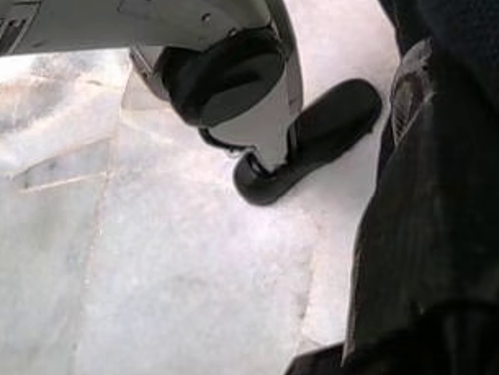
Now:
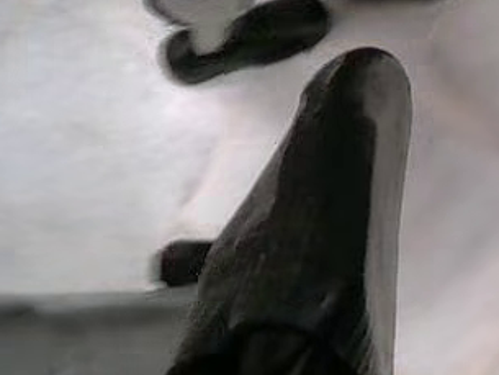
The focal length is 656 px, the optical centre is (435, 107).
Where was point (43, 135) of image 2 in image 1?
[153, 296]
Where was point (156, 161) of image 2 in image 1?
[261, 286]
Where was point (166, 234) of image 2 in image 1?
[292, 353]
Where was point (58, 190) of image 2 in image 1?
[182, 344]
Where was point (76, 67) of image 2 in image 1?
[163, 223]
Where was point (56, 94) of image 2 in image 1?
[154, 253]
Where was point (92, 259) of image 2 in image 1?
out of view
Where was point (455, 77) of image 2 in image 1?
out of view
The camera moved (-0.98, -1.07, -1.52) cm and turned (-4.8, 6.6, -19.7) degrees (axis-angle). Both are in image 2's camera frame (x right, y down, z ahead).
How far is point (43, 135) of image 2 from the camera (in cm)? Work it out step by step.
Same point in image 1: (153, 296)
Lens distortion: too large to triangulate
Estimated depth ≈ 69.5 cm
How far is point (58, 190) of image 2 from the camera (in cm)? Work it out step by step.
Same point in image 1: (182, 344)
Lens distortion: too large to triangulate
Estimated depth ≈ 68.5 cm
